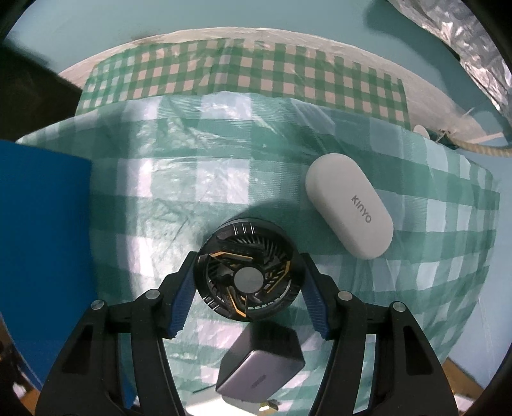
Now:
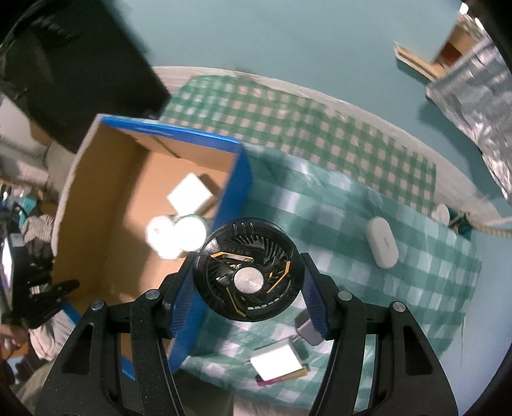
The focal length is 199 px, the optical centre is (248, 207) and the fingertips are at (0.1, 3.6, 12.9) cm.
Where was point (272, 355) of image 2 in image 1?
[208, 405]
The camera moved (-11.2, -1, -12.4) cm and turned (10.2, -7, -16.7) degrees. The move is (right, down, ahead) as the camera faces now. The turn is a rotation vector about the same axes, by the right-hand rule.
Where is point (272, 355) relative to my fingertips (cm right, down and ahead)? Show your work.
Match in image 1: (208, 405)
Lens distortion: too large to triangulate
Depth by eye ≈ 20.6 cm
Right of the camera ≈ 3.2 cm
Down from the camera ≈ 19.4 cm
From the fingertips = (right, down, depth) - fingertips = (3.2, 19.4, 20.6) - (0.1, 3.6, 12.9) = (3.1, 15.8, 7.7) cm
Between the fingers? no
